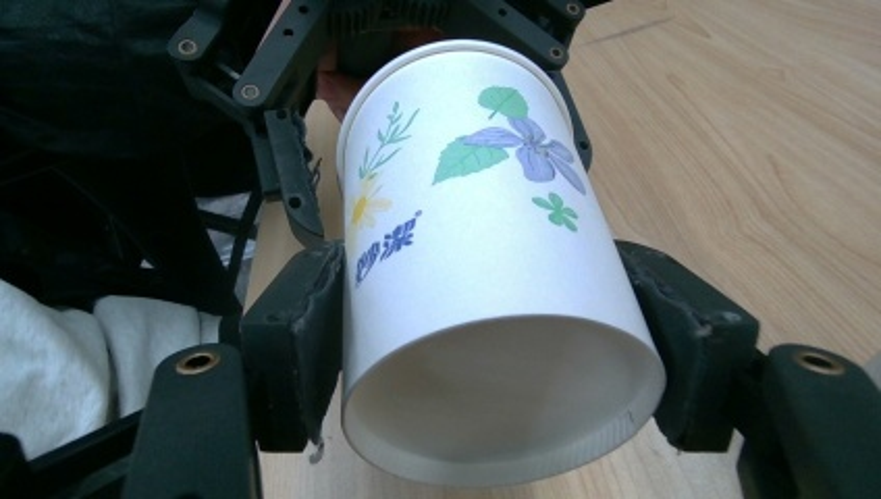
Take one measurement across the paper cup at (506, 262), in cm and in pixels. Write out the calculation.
Real size ≈ 5.0 cm
Opposite edges: (348, 266), (618, 260)
Apparent size = √((618 − 348)² + (266 − 260)²) = 270 px
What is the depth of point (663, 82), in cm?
35.3
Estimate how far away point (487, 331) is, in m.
0.068
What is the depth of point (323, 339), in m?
0.079
